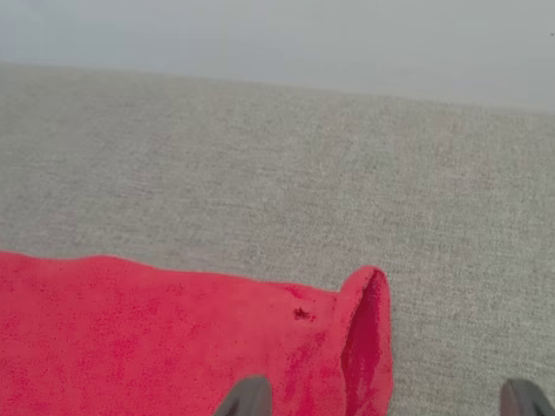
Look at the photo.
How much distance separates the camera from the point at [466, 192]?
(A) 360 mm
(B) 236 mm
B

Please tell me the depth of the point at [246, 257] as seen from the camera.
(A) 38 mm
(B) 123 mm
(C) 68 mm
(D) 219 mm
D

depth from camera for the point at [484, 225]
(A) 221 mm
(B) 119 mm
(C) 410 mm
A

